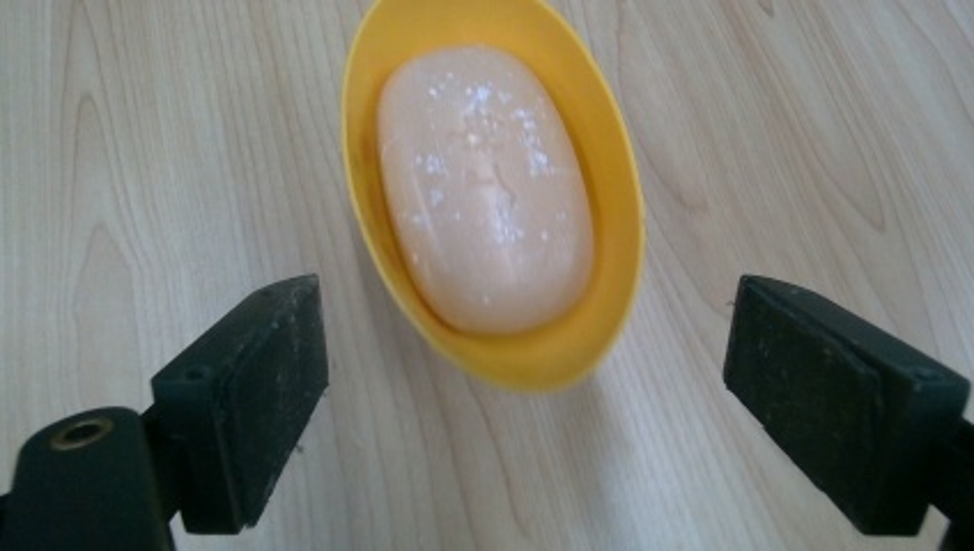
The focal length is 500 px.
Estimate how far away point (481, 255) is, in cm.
13.2
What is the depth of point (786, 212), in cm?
18.4
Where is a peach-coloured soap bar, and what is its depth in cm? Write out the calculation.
Pixel: (490, 189)
Edge pixels: (444, 48), (524, 329)
Apparent size = √((524 - 444)² + (329 - 48)²) = 292 px
Actual size ≈ 8.6 cm
Depth = focal length × actual size / apparent size = 500 × 8.6 / 292 = 14.7 cm
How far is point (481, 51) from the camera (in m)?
0.150
